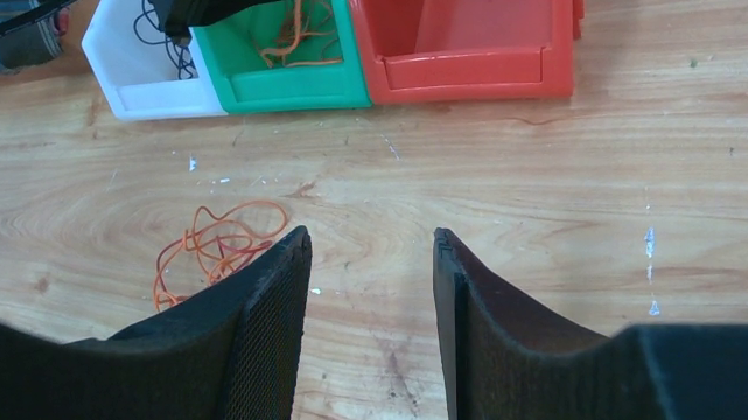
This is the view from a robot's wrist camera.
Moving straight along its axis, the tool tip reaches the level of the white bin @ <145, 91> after 8.8 inches.
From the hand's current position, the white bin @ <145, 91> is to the left.
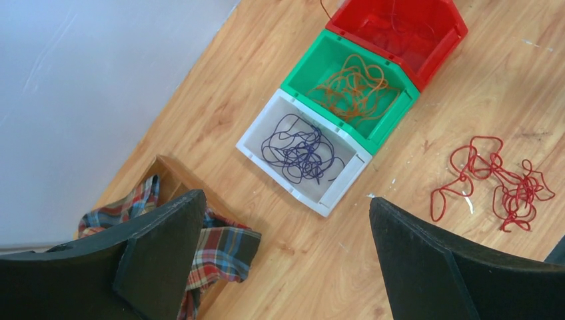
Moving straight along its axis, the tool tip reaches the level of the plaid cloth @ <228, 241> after 3.9 inches.
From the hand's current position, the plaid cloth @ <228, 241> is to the left.
